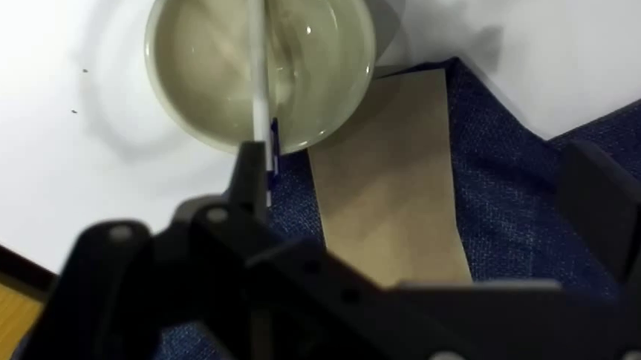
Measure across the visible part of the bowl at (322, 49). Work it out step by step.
Physical span ≈ 12.6 cm
Edges: (145, 41), (375, 48)
Span in pixels = √((375 - 145)² + (48 - 41)²) = 230 px
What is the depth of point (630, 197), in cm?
12.6
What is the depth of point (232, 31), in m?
0.329
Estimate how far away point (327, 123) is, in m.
0.335
